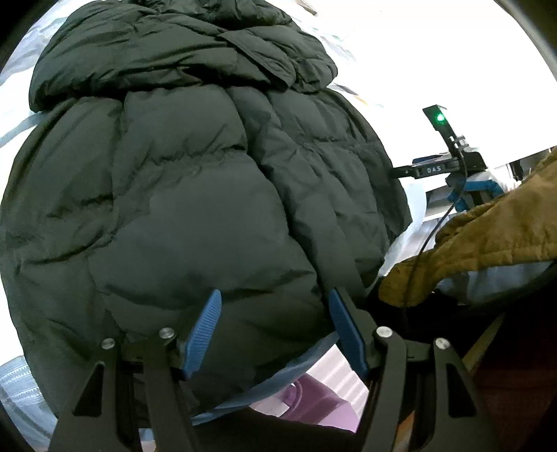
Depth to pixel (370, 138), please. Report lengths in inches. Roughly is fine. 14 in
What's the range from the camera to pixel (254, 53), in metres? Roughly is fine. 0.18 m
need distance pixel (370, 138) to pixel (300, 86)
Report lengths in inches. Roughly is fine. 7 in
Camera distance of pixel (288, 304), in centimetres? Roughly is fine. 16 cm
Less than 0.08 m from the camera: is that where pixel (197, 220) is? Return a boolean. False
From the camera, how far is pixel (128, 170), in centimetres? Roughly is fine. 12 cm
